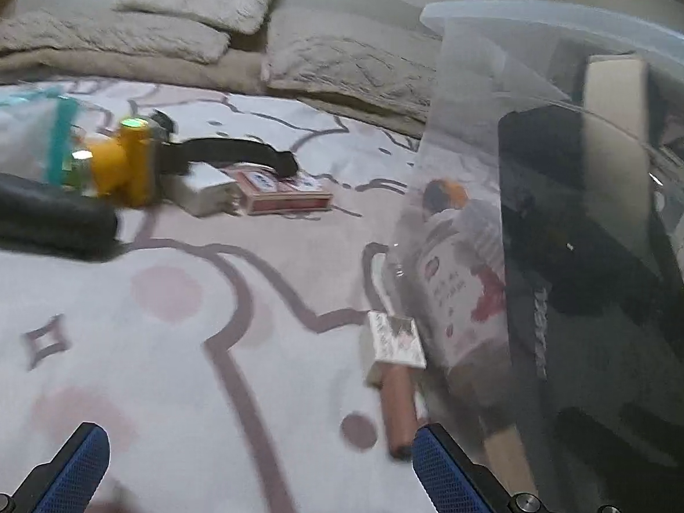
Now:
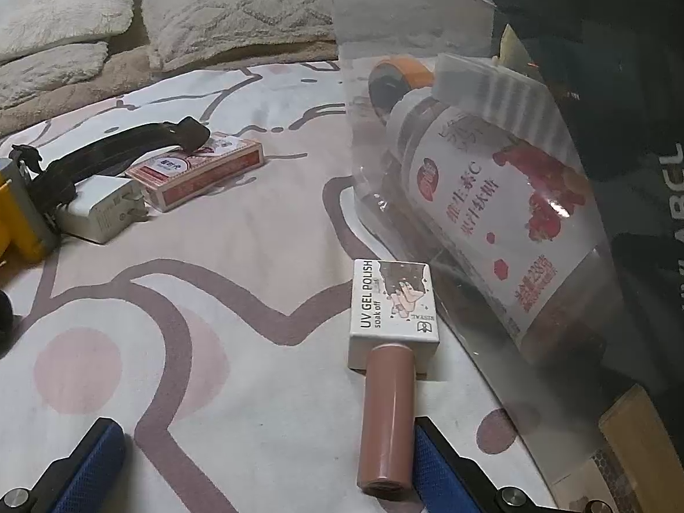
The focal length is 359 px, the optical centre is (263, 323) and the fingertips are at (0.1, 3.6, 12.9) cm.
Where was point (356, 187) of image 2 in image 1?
[387, 255]
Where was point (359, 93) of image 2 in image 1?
[418, 186]
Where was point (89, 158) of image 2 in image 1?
[208, 148]
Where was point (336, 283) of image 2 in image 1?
[353, 308]
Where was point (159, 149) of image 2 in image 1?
[257, 164]
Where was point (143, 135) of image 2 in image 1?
[252, 149]
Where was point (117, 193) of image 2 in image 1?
[222, 186]
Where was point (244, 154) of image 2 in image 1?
[318, 197]
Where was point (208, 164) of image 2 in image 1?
[291, 195]
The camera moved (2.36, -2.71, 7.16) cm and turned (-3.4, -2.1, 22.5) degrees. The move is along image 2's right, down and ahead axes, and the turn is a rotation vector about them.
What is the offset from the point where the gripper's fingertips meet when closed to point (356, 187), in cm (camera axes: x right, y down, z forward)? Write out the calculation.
Match in image 1: (387, 255)
Lens distortion: small
With the camera's turn undone = (387, 255) rotated by (3.4, 2.1, -22.5) degrees = (363, 186)
Parallax in x = 363 - 356 = 7 px, too small to triangulate
Estimated depth ~ 18.7 cm
Right of the camera ~ 5.2 cm
Down from the camera ~ -7.7 cm
From the fingertips = (right, down, depth) - fingertips = (5.2, -7.7, 18.7) - (0.1, 3.6, 12.9) = (5.1, -11.3, 5.8) cm
Between the fingers? no
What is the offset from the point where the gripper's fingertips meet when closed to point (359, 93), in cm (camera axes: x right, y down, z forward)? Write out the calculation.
Match in image 1: (418, 186)
Lens distortion: too large to triangulate
Estimated depth ~ 14.2 cm
Right of the camera ~ 4.6 cm
Down from the camera ~ -11.0 cm
From the fingertips = (right, down, depth) - fingertips = (4.6, -11.0, 14.2) - (0.1, 3.6, 12.9) = (4.5, -14.6, 1.3) cm
Between the fingers? no
